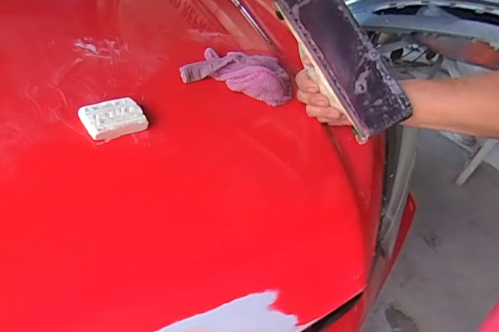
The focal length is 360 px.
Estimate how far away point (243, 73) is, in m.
0.553
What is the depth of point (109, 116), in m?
0.434
